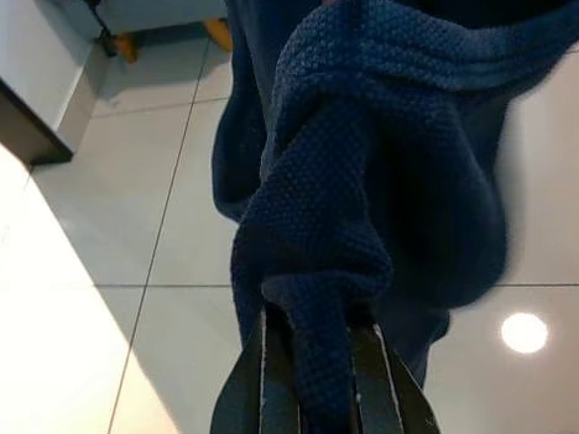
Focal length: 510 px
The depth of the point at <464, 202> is 9 cm.
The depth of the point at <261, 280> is 9 cm.
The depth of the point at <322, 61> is 8 cm.
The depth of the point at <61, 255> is 113 cm.
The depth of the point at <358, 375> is 7 cm.
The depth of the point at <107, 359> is 98 cm.
